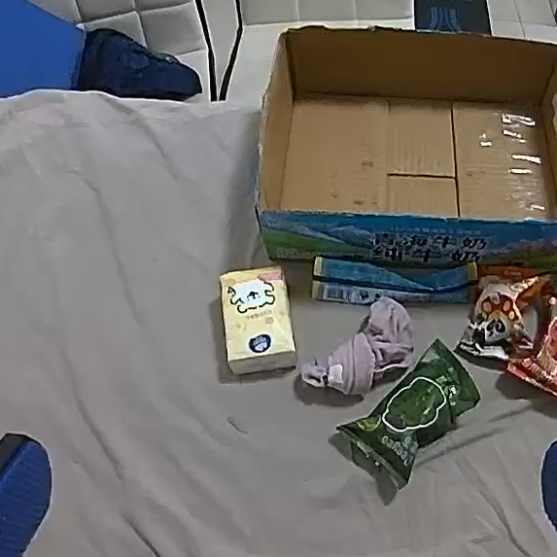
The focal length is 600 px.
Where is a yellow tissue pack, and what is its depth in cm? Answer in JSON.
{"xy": [258, 322], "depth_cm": 52.1}
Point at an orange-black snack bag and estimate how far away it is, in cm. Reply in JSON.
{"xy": [501, 317], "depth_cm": 52.6}
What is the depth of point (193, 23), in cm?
113.2
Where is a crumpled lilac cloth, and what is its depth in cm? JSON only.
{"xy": [365, 356], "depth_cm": 51.8}
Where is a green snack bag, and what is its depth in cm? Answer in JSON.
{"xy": [413, 414], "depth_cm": 48.5}
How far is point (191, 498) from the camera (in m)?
0.473
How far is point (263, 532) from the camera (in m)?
0.457
